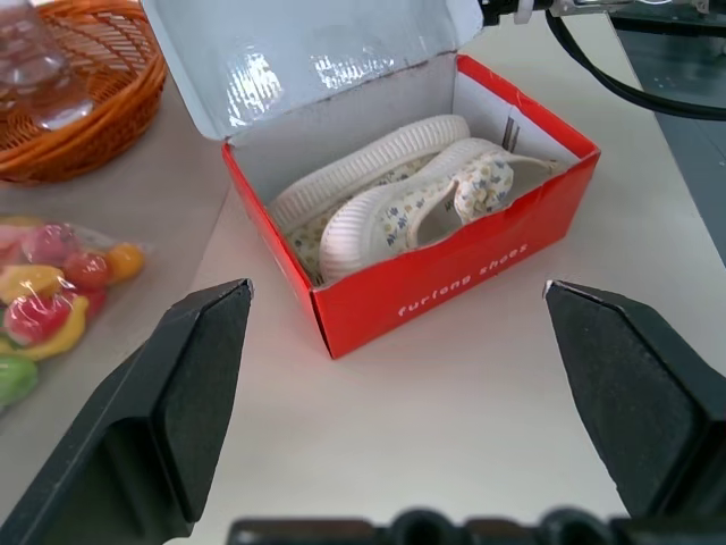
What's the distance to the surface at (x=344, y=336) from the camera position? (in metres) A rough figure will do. 0.24
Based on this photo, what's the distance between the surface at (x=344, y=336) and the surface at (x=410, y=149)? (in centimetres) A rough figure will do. 13
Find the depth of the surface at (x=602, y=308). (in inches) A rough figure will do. 3
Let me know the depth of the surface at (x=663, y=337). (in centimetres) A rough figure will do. 7
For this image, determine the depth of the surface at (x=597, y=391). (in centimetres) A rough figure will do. 8
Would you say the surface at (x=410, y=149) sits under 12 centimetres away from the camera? No
